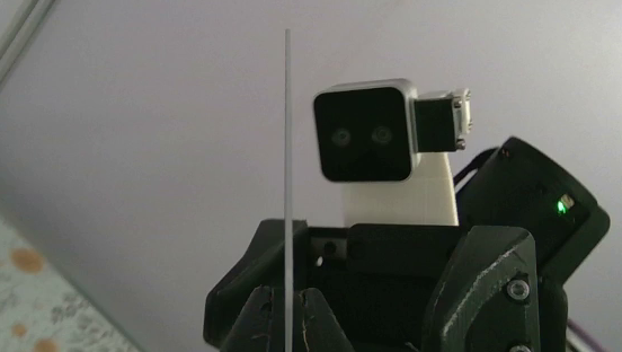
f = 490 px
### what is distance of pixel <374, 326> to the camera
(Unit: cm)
Maybe 20.1 cm.

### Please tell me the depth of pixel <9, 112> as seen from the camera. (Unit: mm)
Looks like 735 mm.

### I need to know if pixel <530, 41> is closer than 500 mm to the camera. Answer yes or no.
No

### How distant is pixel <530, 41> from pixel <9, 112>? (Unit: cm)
76.6 cm

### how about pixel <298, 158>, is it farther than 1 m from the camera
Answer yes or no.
No

